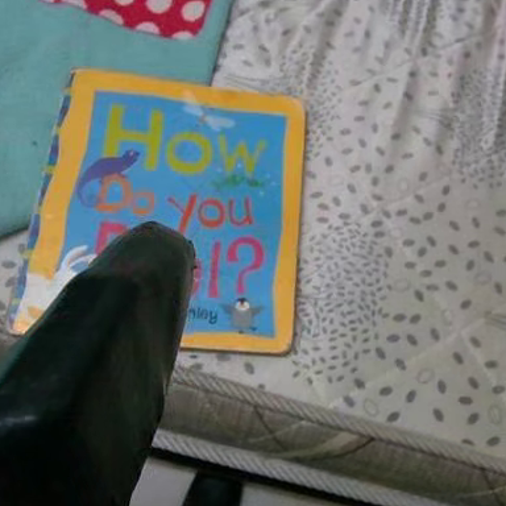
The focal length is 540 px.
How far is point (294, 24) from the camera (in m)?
0.436
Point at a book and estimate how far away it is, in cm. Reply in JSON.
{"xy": [169, 204], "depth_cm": 36.3}
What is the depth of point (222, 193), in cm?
37.3
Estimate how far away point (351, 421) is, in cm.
33.6
